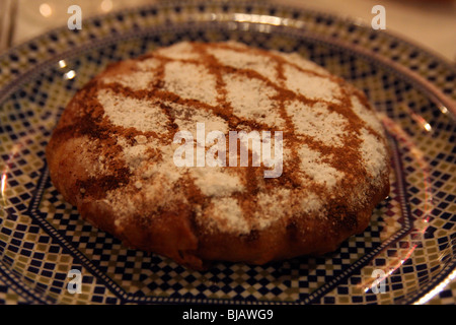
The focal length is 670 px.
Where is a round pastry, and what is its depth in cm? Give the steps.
Location: (220, 154)
Edges: (50, 145), (387, 164)
Size in pixels = √((387 - 50)² + (164 - 145)²) = 338 px
Physical size ≈ 13.8 cm
Distance from the camera = focal length · physical size / size in pixels = 670 · 13.8 / 338 = 27.4 cm
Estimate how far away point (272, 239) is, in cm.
26.0
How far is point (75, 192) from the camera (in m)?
0.27
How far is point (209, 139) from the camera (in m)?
0.28
